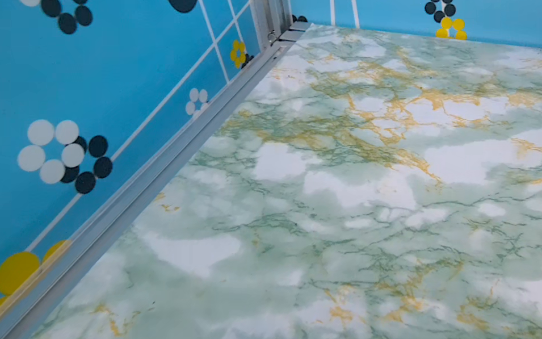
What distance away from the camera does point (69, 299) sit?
0.864 ft

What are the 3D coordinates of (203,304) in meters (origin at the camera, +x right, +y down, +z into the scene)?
(-0.034, 0.071, 0.237)

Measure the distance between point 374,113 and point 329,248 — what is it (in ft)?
0.466

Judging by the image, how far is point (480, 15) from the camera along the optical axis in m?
0.410

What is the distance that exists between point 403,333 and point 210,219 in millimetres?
149

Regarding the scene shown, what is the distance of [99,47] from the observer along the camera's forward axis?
35.7 cm

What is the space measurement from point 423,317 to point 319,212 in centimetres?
9.8

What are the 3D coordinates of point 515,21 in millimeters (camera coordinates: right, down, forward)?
(287, -166, 393)

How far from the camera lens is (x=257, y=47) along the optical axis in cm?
54.8

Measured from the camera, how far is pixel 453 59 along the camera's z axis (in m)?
0.372

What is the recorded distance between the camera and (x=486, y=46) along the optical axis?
37.8 cm

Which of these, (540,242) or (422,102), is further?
(422,102)

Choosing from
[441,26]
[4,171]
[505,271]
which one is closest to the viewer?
[505,271]

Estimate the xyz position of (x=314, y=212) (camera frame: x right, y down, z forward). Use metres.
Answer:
(0.032, 0.027, 0.266)

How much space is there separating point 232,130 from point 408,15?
0.272 metres

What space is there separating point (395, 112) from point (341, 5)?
0.742 ft

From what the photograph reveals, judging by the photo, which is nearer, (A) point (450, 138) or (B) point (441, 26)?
(A) point (450, 138)

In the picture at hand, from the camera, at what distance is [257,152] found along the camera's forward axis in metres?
0.326

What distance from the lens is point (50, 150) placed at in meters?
0.340

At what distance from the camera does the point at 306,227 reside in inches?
10.19

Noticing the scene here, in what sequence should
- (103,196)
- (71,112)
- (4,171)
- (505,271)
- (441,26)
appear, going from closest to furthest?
(505,271)
(4,171)
(71,112)
(103,196)
(441,26)

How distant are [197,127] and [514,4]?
377 millimetres

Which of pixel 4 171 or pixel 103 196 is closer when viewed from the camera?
pixel 4 171
